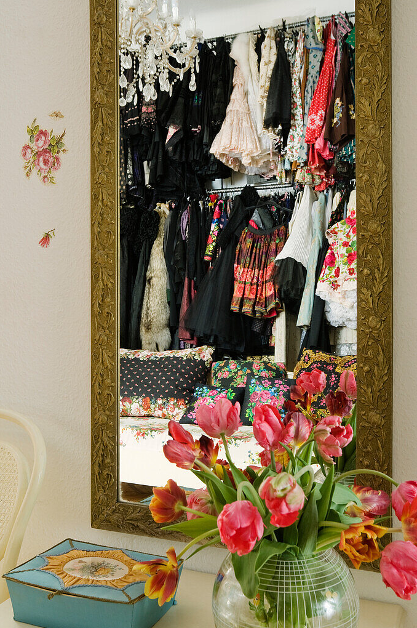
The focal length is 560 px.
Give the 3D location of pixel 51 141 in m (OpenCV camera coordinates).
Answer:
(-0.38, -0.42, 1.39)

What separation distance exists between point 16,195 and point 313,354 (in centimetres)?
85

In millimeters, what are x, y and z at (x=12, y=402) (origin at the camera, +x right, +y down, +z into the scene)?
(-510, 230, 1469)

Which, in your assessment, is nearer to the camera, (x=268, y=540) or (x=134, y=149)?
(x=268, y=540)

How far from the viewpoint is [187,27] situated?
1.20 metres

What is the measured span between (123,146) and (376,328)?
0.68 m

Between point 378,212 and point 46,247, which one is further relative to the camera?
point 46,247

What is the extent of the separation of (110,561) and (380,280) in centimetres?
77

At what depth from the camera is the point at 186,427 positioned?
1.19 meters

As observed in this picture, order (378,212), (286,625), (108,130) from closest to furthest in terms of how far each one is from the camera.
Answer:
1. (286,625)
2. (378,212)
3. (108,130)

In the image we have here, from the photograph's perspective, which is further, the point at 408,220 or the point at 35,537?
the point at 35,537

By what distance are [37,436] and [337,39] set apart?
3.53 ft

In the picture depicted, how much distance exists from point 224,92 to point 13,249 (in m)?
0.66

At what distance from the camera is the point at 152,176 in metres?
1.24

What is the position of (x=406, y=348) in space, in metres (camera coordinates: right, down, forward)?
(0.38, 0.07, 1.08)

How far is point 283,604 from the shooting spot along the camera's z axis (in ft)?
2.70

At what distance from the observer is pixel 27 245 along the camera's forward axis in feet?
4.67

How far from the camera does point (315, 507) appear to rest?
0.84 m

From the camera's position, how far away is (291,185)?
1140 mm

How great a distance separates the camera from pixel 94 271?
1302 millimetres

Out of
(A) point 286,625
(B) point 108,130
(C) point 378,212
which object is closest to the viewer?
(A) point 286,625

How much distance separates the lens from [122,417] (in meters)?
1.28

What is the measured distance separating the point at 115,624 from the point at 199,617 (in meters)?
0.18
